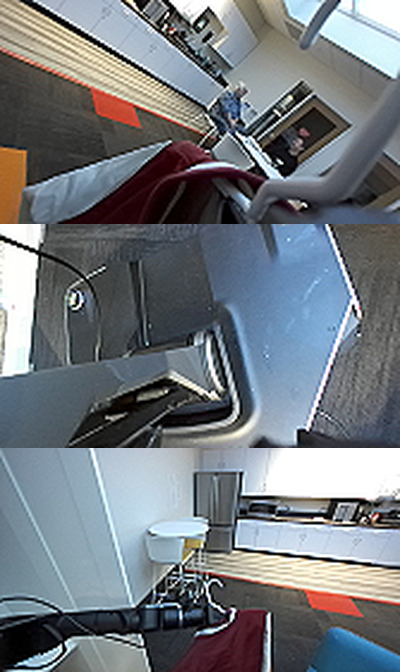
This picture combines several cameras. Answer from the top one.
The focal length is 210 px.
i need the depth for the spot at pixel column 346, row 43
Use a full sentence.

In this image, the depth of the spot at pixel column 346, row 43 is roughly 375.8 centimeters.

